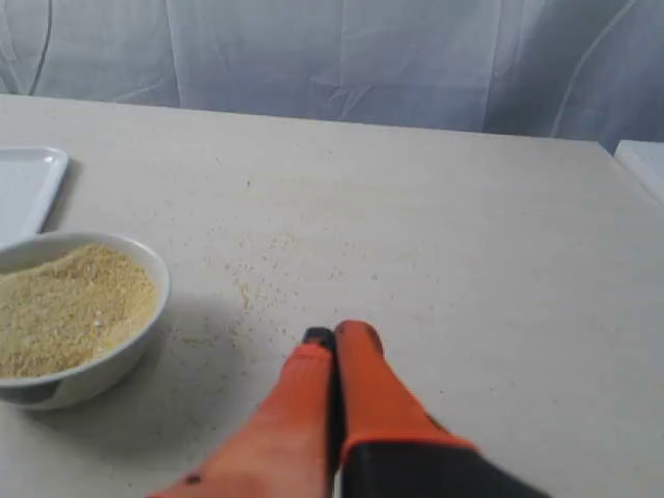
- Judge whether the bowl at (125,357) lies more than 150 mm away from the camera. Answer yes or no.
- yes
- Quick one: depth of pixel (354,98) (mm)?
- 778 mm
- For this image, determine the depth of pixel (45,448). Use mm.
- 282 mm
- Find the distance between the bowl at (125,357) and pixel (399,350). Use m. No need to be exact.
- 0.18 m
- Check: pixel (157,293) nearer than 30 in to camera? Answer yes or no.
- yes
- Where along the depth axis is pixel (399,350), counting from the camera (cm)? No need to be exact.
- 36 cm
